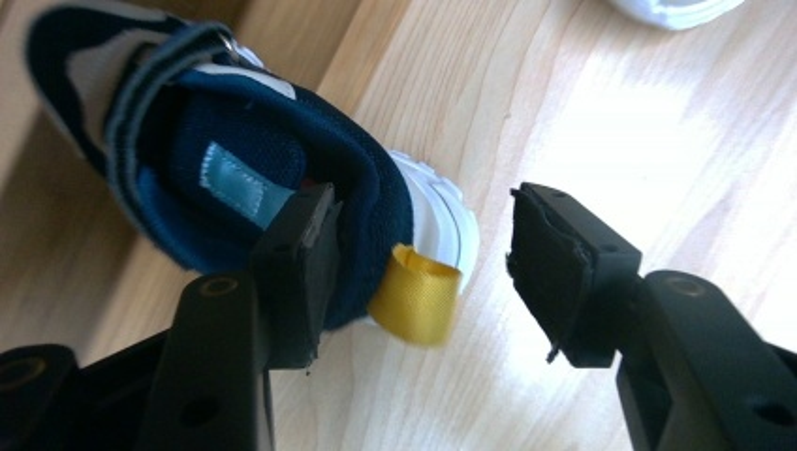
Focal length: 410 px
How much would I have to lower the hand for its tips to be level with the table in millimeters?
102 mm.

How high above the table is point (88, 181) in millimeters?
0 mm.

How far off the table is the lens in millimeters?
210 mm.

